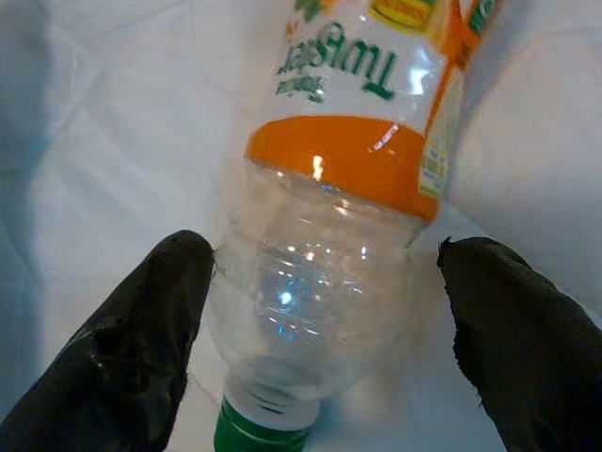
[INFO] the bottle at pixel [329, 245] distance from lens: 8.9 cm
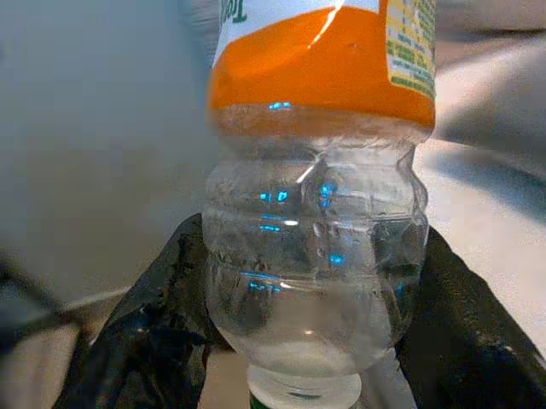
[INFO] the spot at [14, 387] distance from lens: 86.0 cm
